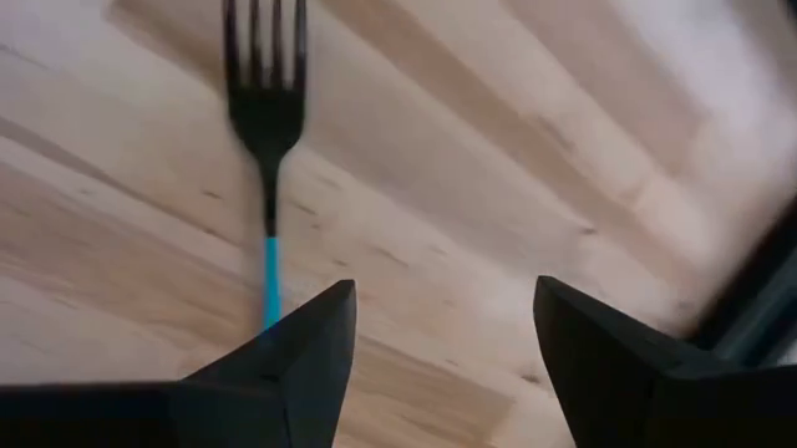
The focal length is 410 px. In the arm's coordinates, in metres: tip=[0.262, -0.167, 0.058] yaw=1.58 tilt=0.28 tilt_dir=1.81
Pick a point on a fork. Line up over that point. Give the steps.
Fork: at (265, 118)
Going straight down, the gripper lands at: (388, 223)
Offset right in the picture: about -0.046 m
Offset up in the picture: about 0.043 m
Picture right, in the arm's axes = (cos(yaw), sin(yaw)) = (cos(1.58), sin(1.58)) = (-0.009, 1.000)
Picture up, in the arm's axes = (-sin(yaw), cos(yaw)) = (-1.000, -0.009)
Move = offset right * picture right + offset up * picture up = -0.046 * (-0.009, 1.000) + 0.043 * (-1.000, -0.009) = (-0.043, -0.046) m
New position = tip + move = (0.262, -0.167) + (-0.043, -0.046) = (0.219, -0.213) m
Distance to move = sqrt((-0.043)^2 + (-0.046)^2) = 0.063 m
Already lined up (within 0.02 m)? 0.063 >= 0.02, so no
